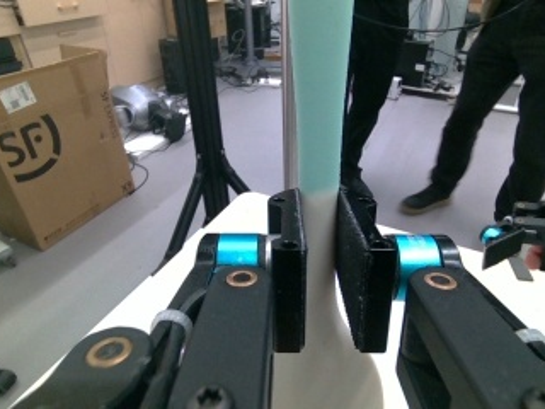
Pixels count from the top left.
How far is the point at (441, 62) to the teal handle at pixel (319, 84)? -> 351cm.
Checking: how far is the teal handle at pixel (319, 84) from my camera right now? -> 8cm.
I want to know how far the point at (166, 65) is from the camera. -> 300cm.
